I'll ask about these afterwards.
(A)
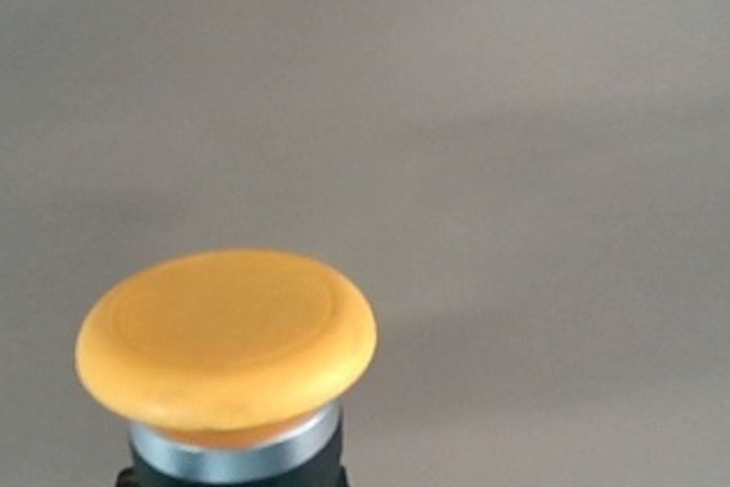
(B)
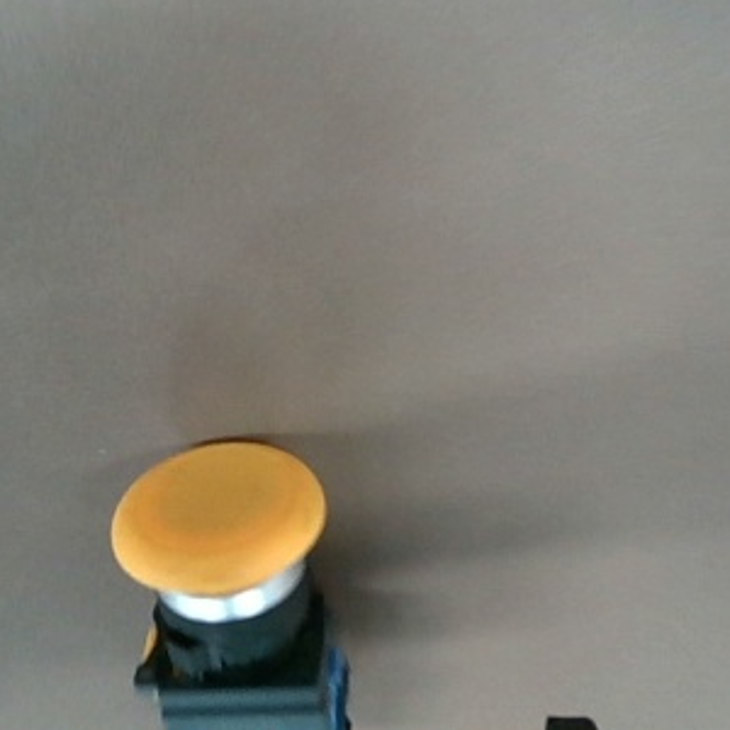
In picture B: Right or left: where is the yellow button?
left
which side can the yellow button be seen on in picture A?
left
